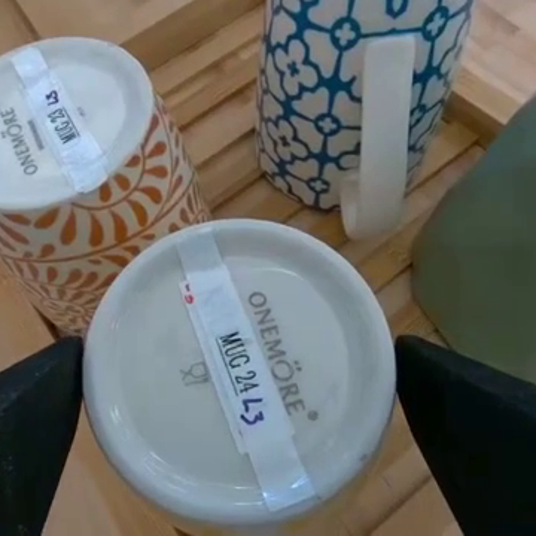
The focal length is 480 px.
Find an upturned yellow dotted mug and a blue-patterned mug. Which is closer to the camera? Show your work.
Upturned yellow dotted mug: at (238, 365), depth ≈ 10.0 cm
Blue-patterned mug: at (359, 75), depth ≈ 16.5 cm
Comparison: 10.0 < 16.5
Closer: upturned yellow dotted mug
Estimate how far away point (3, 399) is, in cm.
7.4
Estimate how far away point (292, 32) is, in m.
0.169
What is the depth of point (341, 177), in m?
0.209
